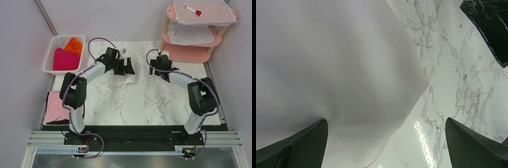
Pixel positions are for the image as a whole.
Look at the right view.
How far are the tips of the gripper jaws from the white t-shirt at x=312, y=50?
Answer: 97 millimeters.
